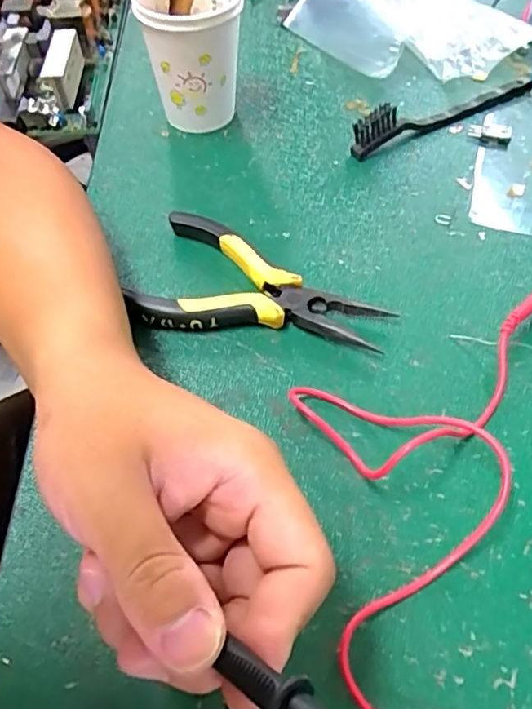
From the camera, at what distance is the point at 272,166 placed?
16.81 inches

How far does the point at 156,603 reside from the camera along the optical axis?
16.7 cm

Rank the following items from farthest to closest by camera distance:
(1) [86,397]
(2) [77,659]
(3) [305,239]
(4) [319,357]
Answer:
(3) [305,239] > (4) [319,357] > (2) [77,659] > (1) [86,397]

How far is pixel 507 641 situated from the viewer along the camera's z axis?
9.73 inches

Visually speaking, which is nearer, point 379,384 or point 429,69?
point 379,384

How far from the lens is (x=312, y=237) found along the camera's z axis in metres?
0.384

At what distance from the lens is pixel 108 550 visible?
175mm

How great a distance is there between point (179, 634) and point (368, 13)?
1.636 ft

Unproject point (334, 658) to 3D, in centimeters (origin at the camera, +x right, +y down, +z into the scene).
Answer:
(2.7, 12.1, 24.3)

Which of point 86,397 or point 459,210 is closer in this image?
point 86,397

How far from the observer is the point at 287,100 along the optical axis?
47.2cm

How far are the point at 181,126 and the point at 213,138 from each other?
0.026 meters

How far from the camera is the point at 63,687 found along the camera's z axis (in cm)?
24.0

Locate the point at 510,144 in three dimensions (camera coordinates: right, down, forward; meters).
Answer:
(0.177, -0.152, 0.434)

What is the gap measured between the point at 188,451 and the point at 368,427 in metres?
0.137

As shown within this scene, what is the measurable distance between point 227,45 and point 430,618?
0.359 m

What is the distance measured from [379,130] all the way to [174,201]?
5.97 inches

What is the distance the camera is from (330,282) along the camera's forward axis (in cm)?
36.6

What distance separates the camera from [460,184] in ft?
1.350

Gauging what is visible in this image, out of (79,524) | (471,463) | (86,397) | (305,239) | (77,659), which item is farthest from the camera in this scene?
(305,239)

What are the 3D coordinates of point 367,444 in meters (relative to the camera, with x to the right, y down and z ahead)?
(0.050, 0.044, 0.299)

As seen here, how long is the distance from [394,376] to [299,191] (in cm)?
15.8

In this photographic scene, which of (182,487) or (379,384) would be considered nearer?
(182,487)
